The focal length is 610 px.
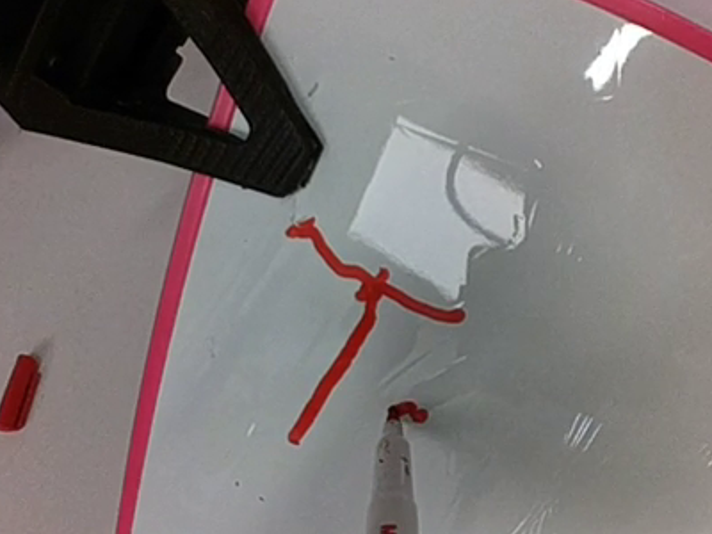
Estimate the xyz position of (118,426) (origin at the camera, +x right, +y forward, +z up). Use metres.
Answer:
(-0.121, 0.286, -0.079)

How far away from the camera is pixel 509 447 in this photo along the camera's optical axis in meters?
0.152

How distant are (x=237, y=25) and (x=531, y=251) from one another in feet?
0.284

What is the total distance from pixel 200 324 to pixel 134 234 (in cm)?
19.3

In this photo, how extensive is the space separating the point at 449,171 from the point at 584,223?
3.4 cm

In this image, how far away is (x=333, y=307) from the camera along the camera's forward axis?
0.159 m

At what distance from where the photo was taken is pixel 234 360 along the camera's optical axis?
0.571 ft

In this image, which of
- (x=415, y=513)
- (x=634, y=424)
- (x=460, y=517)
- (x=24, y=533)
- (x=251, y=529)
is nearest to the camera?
(x=415, y=513)

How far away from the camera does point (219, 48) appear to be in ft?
0.436

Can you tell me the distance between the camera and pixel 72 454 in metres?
0.276

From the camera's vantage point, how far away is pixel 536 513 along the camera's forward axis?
15.2 centimetres

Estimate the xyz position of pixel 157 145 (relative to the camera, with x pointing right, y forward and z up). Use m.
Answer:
(-0.050, 0.146, 0.031)

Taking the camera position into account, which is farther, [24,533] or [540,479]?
[24,533]

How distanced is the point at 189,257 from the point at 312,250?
3.8 centimetres

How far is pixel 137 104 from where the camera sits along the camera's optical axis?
15.9 centimetres

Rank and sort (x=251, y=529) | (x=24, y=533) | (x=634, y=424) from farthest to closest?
1. (x=24, y=533)
2. (x=251, y=529)
3. (x=634, y=424)

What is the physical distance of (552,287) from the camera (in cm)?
14.0

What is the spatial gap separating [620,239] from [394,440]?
70 millimetres

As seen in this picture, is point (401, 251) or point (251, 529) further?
point (251, 529)

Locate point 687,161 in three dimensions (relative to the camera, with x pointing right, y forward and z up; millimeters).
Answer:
(73, 121, 24)

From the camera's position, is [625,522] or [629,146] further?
[625,522]

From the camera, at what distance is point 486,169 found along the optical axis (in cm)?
13.7

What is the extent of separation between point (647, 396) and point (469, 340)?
4.7cm
